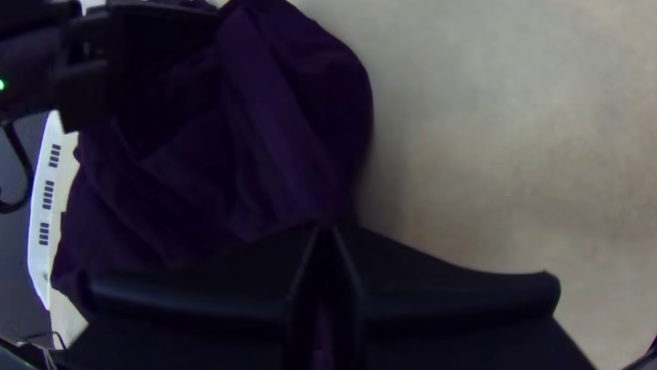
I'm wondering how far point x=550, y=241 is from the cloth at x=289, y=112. about 12.6 centimetres
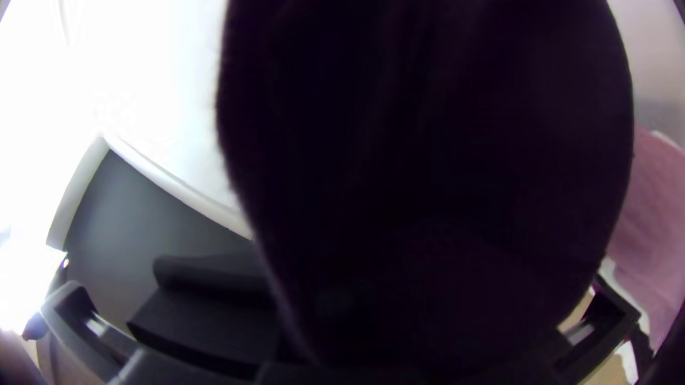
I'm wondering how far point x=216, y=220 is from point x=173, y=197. about 34.3 centimetres
